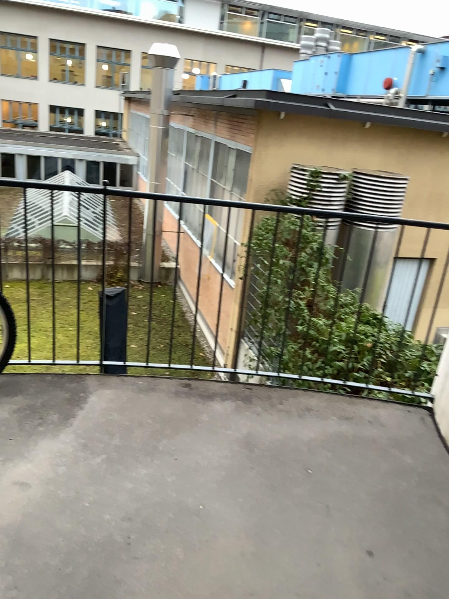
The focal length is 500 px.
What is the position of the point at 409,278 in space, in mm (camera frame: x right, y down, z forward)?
(990, -77, 2650)

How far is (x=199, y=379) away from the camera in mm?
2812

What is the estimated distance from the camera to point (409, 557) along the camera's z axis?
1.81 meters

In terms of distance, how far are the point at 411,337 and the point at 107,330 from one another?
1680 millimetres

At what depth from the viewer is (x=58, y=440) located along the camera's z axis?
2189mm

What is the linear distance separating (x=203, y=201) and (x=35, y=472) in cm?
148

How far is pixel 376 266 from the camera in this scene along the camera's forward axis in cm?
266

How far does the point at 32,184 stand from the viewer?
250cm

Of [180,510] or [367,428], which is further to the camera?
[367,428]

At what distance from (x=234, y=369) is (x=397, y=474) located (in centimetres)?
102

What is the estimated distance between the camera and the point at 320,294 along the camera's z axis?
2734 mm

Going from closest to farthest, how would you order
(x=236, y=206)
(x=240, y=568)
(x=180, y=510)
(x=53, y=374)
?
(x=240, y=568) < (x=180, y=510) < (x=236, y=206) < (x=53, y=374)

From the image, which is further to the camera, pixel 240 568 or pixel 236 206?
pixel 236 206

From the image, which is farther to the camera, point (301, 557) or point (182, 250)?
point (182, 250)

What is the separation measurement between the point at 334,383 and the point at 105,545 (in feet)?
5.16

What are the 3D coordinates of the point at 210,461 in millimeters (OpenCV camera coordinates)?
(-58, 738, 2184)

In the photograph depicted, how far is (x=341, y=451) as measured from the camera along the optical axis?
235 centimetres

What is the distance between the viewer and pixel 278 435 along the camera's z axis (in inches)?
95.2

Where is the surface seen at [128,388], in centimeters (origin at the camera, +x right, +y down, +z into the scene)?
(-51, 51, 266)

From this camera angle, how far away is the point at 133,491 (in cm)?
196

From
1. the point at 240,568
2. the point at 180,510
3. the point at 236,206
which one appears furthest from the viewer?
the point at 236,206

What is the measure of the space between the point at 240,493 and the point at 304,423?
25.0 inches

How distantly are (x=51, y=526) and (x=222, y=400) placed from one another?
3.65ft
